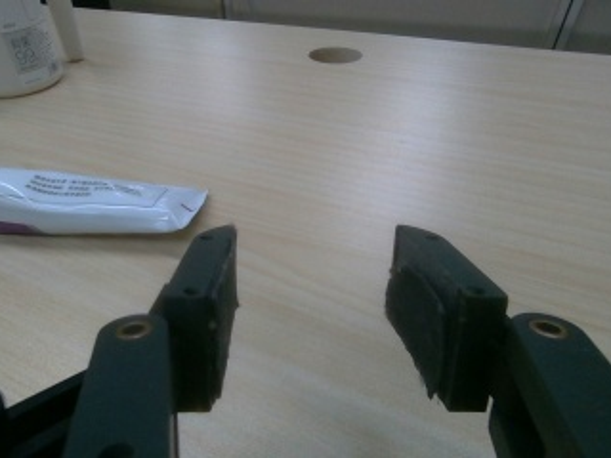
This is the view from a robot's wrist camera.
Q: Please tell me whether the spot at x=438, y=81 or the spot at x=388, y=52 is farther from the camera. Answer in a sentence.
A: Measured from the camera, the farther of the spot at x=438, y=81 and the spot at x=388, y=52 is the spot at x=388, y=52.
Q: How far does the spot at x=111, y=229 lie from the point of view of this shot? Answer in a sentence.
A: The distance from the camera to the spot at x=111, y=229 is 0.180 metres.
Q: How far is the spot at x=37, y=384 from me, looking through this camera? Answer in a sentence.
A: The spot at x=37, y=384 lies at roughly 0.129 metres from the camera.
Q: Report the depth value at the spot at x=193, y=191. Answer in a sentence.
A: From the viewpoint of this photo, the spot at x=193, y=191 is 0.200 metres away.
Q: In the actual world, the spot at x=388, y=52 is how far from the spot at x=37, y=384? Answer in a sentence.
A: The distance of the spot at x=388, y=52 from the spot at x=37, y=384 is about 0.382 metres.
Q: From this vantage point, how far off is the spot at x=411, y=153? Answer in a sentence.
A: The spot at x=411, y=153 appears at a camera distance of 0.250 metres.
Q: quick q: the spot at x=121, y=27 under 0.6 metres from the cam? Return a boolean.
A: true
